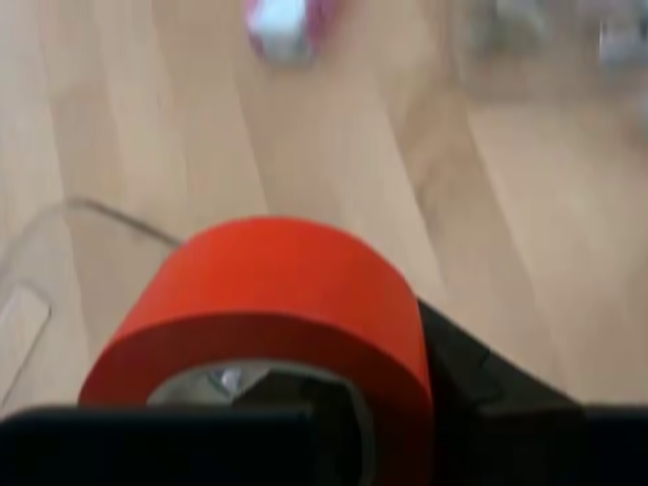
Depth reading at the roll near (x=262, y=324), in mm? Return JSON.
{"estimate_mm": 62}

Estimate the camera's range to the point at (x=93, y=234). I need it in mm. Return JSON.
{"estimate_mm": 308}

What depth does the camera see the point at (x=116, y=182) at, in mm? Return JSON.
{"estimate_mm": 313}

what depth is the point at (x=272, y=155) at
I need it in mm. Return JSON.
{"estimate_mm": 299}

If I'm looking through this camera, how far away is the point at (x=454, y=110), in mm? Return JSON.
{"estimate_mm": 285}

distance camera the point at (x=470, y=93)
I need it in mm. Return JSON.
{"estimate_mm": 286}

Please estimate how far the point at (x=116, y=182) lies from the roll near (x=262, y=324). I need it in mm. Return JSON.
{"estimate_mm": 291}

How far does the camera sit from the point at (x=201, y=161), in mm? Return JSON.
{"estimate_mm": 306}

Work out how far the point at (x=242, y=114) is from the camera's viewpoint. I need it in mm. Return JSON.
{"estimate_mm": 309}

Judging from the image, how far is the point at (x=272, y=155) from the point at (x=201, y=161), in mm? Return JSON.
{"estimate_mm": 50}

